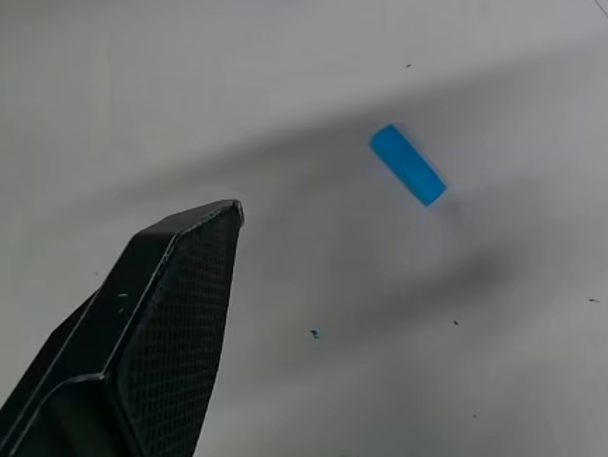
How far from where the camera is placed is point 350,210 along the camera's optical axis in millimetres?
203

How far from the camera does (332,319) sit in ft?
0.572

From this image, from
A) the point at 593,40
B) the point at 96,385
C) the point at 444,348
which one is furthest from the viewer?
the point at 593,40

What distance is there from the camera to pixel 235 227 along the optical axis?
10.3 centimetres

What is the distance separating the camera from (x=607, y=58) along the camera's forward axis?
26.6cm

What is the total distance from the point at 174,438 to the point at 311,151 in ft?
0.498

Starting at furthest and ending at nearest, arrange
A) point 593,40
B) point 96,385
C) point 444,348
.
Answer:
point 593,40 → point 444,348 → point 96,385

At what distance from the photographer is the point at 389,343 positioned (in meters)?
0.174

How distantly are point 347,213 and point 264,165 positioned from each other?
36 mm

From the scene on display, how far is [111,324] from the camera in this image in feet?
0.210

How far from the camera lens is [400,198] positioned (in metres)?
0.209

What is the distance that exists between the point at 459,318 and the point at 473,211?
47 mm

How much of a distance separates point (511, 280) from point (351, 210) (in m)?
0.062

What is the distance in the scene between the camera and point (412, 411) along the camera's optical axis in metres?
0.161

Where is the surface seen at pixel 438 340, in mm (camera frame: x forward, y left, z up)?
(177, -43, -36)

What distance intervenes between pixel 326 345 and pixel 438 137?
105mm

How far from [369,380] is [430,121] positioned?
11.6 cm

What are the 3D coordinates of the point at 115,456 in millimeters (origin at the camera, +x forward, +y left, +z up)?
(65, 21, -25)

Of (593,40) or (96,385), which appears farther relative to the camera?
(593,40)

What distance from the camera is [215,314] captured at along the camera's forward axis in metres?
0.091

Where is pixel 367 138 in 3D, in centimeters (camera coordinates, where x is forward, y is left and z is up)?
(22.0, -2.6, 3.6)

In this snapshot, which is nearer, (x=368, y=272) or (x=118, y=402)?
(x=118, y=402)
